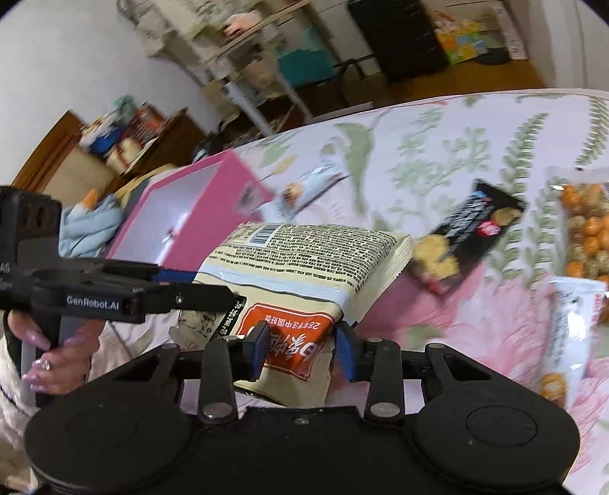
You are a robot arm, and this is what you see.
How much distance separates the camera from the bag at (305,267)? In metres, please.
Answer:
Measured from the camera, the bag at (305,267) is 0.162m away.
What's the camera depth reading for the spot at pixel (127,107)? In metres, please.
Answer:
From the viewpoint of this photo, the spot at pixel (127,107) is 1.228m away.
Does the camera see the spot at pixel (249,106) at a greater distance than the spot at pixel (148,82)? Answer yes or no.
Answer:
no
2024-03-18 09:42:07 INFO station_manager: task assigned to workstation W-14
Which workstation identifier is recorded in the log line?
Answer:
W-14
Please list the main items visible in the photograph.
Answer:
Snack packets, pink box, patterned tablecloth, black gripper, hand, background furniture
Could you estimate how far the spot at pixel (286,241) is from the camera? In metres, please.
Answer:
From the lens, the spot at pixel (286,241) is about 0.184m away.
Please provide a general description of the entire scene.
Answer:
A gripper holds a packaged item above a table covered with a floral and leaf-patterned cloth, on which a pink box and several other packets rest. At the left, a hand with painted nails and a ring grips a black device. The background shows a cluttered room with furniture and assorted belongings.
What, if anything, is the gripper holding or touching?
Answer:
The gripper is holding a cream-coloured snack packet with an orange-red label.
